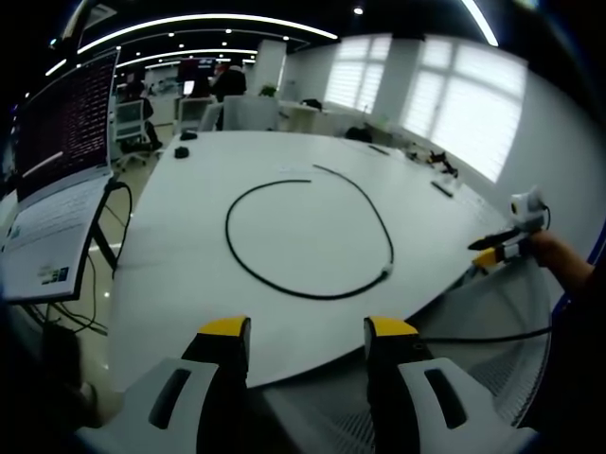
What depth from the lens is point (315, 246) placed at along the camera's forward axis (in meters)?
0.418

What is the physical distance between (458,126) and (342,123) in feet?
5.282

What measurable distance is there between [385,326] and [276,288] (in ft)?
0.820

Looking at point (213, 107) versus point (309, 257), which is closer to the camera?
point (309, 257)

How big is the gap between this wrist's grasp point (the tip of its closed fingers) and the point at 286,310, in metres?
0.191

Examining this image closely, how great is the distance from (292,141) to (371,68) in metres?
3.067

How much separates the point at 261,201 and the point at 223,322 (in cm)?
43.4

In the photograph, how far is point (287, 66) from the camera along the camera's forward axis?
428.6 cm

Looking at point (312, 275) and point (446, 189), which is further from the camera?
point (446, 189)

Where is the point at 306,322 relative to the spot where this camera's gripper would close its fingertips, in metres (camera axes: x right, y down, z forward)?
(-0.004, 0.083, 0.166)

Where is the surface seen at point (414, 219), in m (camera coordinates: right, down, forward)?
(0.366, -0.030, 0.611)

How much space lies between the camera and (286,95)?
15.277 ft

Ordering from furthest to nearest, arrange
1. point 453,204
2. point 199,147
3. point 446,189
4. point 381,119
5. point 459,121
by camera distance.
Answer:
point 381,119 → point 459,121 → point 446,189 → point 453,204 → point 199,147

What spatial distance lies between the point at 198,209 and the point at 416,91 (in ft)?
10.269

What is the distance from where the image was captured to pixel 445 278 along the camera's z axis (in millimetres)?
416

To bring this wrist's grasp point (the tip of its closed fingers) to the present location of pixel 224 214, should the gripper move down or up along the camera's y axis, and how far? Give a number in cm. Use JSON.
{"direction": "up", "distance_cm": 9.2}

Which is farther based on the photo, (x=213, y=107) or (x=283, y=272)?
(x=213, y=107)

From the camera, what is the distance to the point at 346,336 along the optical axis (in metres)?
0.273

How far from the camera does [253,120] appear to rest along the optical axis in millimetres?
1251

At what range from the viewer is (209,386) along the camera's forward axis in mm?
45

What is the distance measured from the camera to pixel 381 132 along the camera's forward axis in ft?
8.052

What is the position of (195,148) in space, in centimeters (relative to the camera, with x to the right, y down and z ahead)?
(-47.9, -34.5, 72.4)

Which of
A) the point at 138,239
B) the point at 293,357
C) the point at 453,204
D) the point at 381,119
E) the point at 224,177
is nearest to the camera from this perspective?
the point at 293,357

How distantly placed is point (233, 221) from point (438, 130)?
9.142 feet

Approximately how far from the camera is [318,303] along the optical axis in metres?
0.313

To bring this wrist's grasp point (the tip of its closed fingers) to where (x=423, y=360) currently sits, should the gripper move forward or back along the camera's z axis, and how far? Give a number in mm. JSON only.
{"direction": "back", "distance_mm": 57}

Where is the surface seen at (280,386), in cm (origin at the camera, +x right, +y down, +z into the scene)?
(-3.3, 20.2, 19.7)
